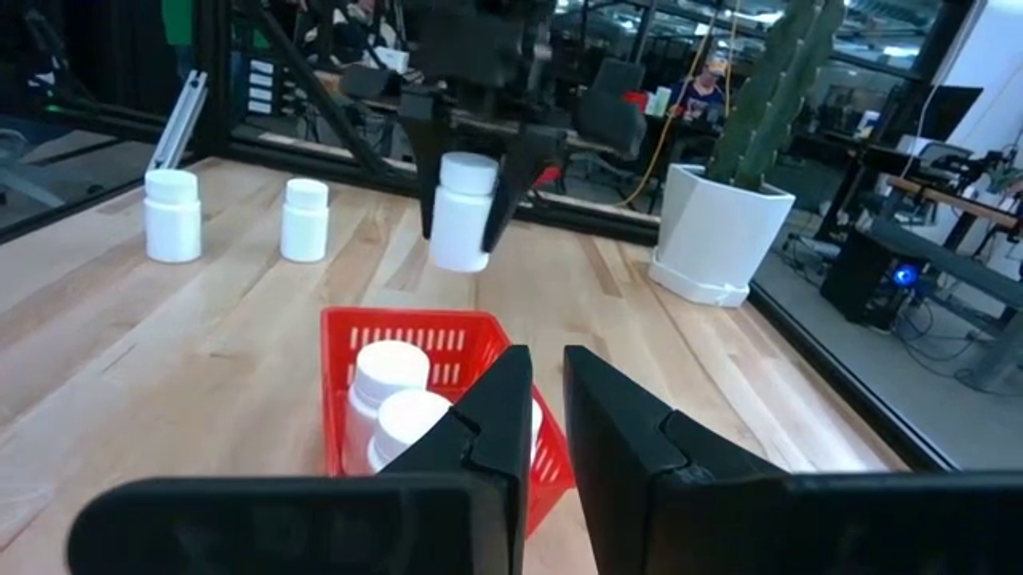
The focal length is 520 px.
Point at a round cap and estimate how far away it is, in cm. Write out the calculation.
Position in the image: (467, 168)
Edge pixels: (441, 169), (497, 178)
Apparent size = sqrt((497 - 441)**2 + (178 - 169)**2) = 57 px
True size ~ 3.4 cm
Distance = focal length * true size / apparent size = 520 * 3.4 / 57 = 31.0 cm
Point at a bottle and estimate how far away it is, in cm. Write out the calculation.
Position in the image: (171, 184)
Edge pixels: (172, 170), (172, 262)
Apparent size = 262 - 170 = 92 px
True size ~ 7.8 cm
Distance = focal length * true size / apparent size = 520 * 7.8 / 92 = 44.1 cm
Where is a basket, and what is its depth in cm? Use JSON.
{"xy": [459, 336], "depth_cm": 35.7}
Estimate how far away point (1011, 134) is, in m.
3.262
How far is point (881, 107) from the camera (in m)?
3.498
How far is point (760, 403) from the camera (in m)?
0.448
